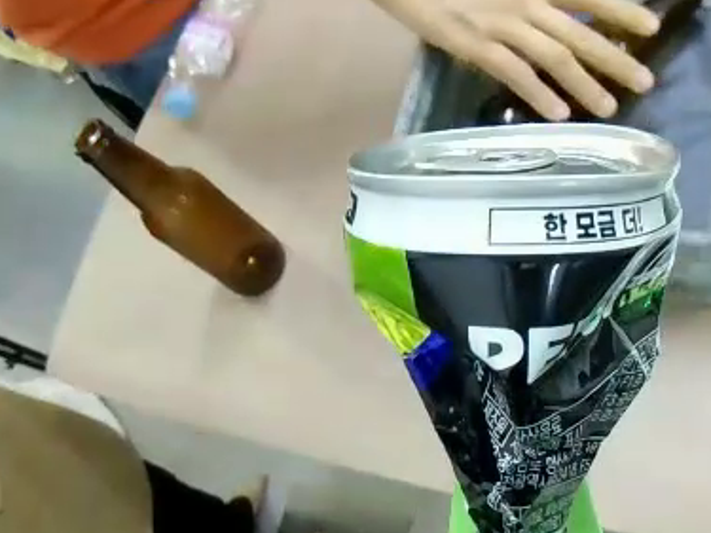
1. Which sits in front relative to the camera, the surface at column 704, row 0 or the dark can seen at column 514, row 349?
Looks like the dark can seen at column 514, row 349.
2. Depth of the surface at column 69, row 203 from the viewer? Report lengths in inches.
Roughly 78.0 inches.
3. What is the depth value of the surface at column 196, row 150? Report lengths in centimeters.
63.7 centimeters, roughly.
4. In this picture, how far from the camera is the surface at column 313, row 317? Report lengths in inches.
Somewhere near 19.8 inches.
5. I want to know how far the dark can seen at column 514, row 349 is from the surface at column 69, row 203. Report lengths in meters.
approx 2.103 meters
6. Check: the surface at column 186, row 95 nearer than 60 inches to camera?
yep
